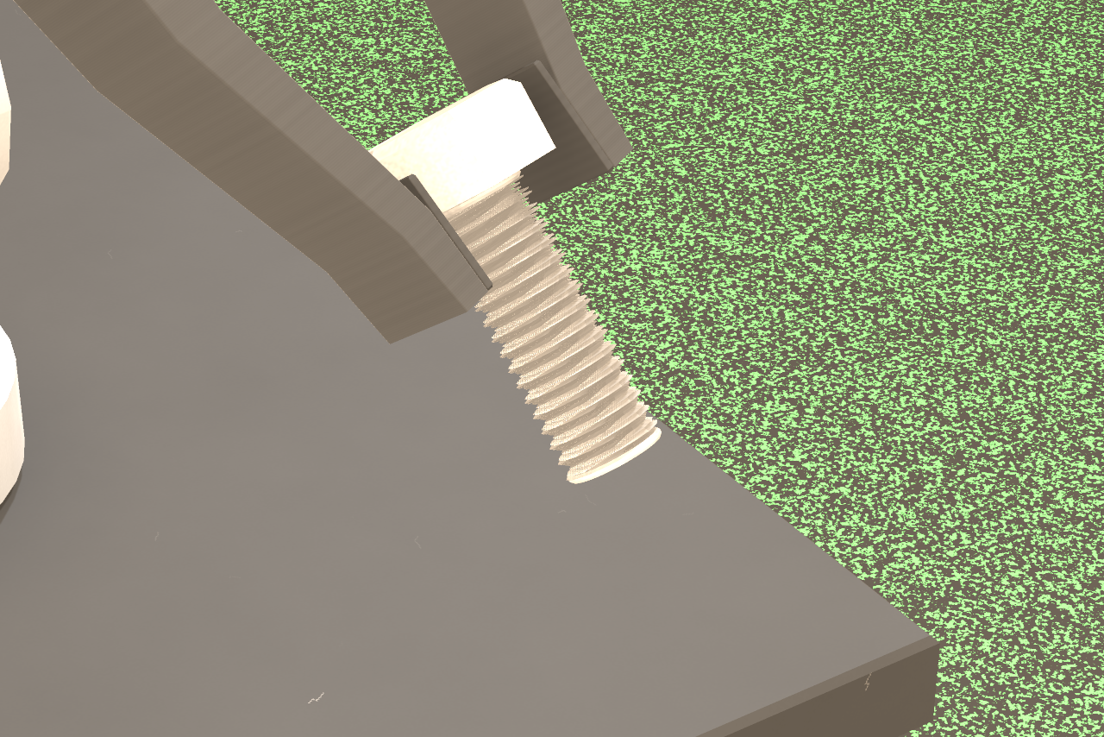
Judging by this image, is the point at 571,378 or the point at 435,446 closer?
the point at 571,378

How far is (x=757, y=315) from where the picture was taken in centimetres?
265.5

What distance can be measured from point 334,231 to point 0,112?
0.922ft

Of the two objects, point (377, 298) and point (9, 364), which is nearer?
point (377, 298)

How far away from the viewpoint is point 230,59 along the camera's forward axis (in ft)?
1.62

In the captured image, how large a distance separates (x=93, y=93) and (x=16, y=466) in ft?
0.80

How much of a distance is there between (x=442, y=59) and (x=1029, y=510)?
95.3cm

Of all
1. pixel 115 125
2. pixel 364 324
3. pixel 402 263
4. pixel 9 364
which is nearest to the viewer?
pixel 402 263

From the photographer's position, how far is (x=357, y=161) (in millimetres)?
508

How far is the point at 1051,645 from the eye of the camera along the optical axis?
7.378 feet

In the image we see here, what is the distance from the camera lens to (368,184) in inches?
20.03

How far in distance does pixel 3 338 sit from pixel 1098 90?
2.32m

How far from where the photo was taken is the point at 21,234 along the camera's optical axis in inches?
37.60

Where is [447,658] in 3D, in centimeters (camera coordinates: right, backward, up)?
(-2.7, -76.9, -7.5)

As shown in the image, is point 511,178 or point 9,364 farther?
point 9,364

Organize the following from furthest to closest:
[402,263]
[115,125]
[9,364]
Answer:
[115,125], [9,364], [402,263]

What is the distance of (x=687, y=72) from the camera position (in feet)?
10.05

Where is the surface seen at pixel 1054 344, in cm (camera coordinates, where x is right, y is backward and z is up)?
(44.1, -261.4, 2.1)

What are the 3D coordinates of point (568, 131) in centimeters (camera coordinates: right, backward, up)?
(0.3, -54.5, 4.3)

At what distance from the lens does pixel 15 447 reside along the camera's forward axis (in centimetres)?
82.8

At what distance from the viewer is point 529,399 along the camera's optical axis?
1.771 ft

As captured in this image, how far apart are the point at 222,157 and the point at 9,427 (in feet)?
1.07

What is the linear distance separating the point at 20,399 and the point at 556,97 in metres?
0.34
